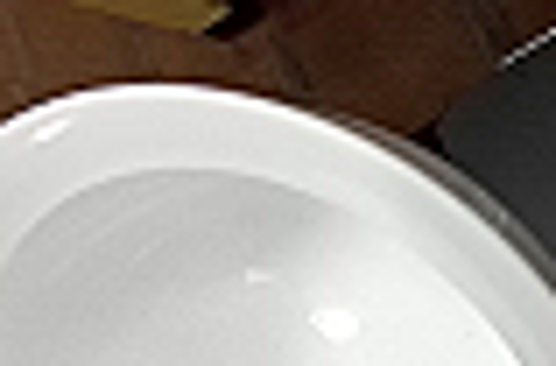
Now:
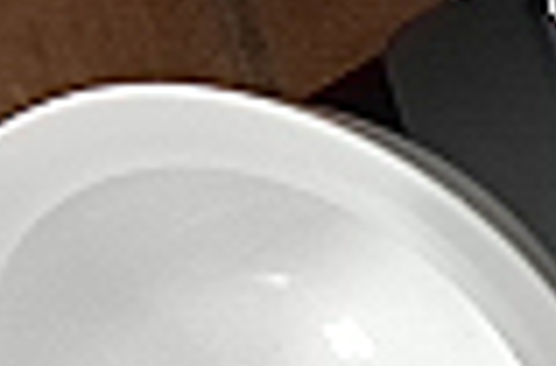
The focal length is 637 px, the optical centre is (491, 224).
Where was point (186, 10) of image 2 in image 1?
hidden
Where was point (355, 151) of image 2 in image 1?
moved
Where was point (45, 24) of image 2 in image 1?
hidden
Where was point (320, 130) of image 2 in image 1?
on the gripper
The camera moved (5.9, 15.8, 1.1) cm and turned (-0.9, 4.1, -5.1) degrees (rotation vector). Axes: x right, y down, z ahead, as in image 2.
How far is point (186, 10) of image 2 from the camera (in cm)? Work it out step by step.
Match in image 1: hidden, so can't triangulate
Depth ≈ 94.4 cm
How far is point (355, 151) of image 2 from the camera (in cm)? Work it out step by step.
Match in image 1: it moved, so can't triangulate
Depth ≈ 13.4 cm
